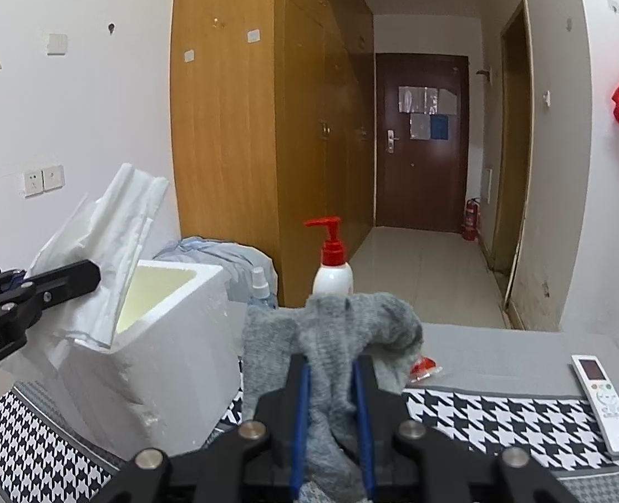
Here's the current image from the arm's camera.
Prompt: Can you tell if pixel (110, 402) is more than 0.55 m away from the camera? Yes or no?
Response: No

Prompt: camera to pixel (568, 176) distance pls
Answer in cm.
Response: Roughly 110 cm

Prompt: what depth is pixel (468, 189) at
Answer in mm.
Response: Roughly 3460 mm

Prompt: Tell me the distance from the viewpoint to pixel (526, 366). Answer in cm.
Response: Roughly 39 cm

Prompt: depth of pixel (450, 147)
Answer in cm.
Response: Roughly 339 cm

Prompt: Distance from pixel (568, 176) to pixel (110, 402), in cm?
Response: Roughly 159 cm

